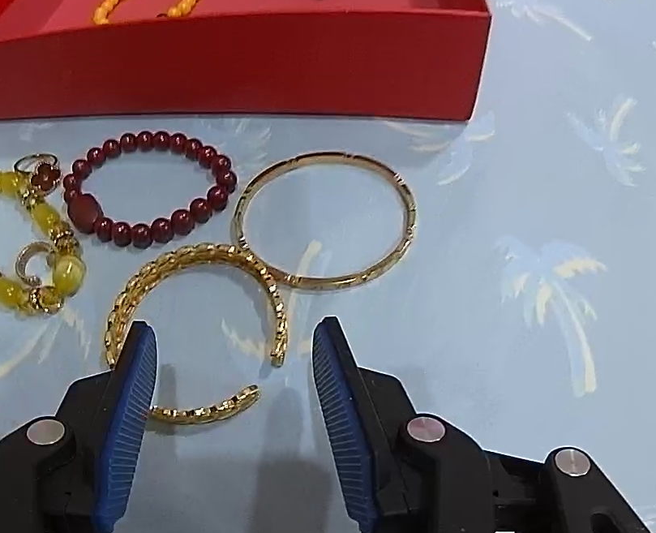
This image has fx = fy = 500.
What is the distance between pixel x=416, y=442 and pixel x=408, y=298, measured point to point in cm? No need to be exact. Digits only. 8
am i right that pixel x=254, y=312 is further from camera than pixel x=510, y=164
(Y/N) N
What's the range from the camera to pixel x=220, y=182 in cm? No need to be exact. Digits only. 18
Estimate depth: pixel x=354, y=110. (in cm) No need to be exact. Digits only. 19
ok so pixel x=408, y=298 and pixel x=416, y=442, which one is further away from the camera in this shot pixel x=408, y=298
